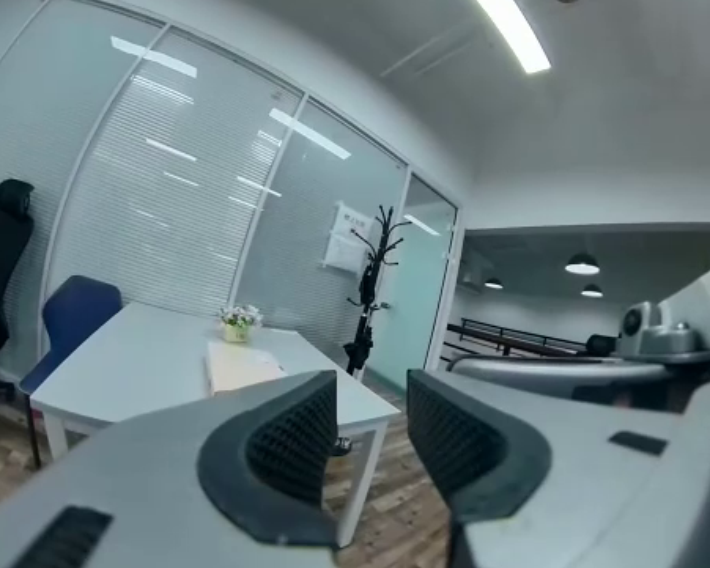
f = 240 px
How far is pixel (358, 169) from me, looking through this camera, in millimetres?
Approximately 1682mm.
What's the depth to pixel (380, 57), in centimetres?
Approximately 161.7cm.
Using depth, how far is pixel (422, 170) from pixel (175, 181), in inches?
Approximately 78.5in.
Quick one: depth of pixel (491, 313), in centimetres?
Approximately 598.0cm.
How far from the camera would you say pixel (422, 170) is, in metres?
Approximately 2.041m.
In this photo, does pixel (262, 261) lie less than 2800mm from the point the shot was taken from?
Yes.
